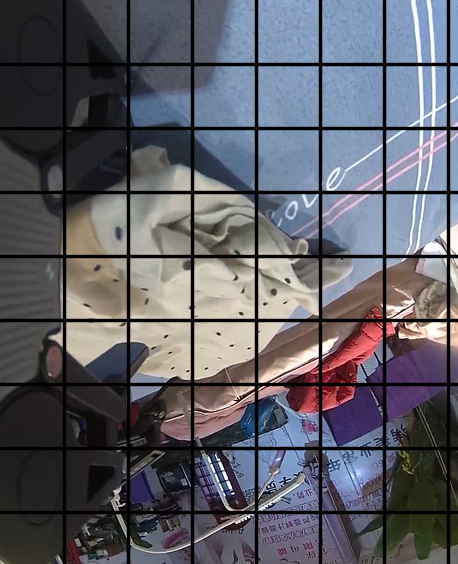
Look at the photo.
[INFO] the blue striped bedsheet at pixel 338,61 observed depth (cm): 8.2
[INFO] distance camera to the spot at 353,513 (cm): 272.2
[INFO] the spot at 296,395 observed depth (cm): 103.6
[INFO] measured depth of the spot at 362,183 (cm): 15.0
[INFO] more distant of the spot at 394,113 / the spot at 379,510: spot at 379,510
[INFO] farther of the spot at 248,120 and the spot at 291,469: spot at 291,469
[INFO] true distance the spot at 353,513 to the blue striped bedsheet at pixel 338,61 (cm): 415.3
